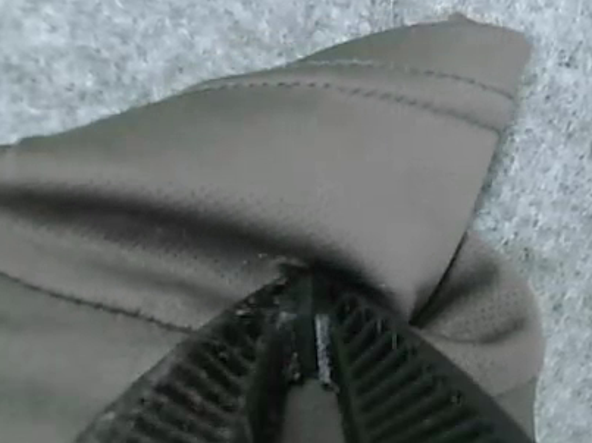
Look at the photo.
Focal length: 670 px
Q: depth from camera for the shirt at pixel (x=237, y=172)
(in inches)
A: 4.8 inches.
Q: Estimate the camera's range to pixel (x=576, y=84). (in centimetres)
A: 14.4 centimetres.
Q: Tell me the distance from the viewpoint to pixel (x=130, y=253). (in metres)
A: 0.129 metres.
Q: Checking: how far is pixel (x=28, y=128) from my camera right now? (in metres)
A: 0.126 metres.
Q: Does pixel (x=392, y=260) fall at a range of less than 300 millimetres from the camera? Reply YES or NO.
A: YES.
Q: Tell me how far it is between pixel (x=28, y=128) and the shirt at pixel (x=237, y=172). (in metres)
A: 0.040 metres.
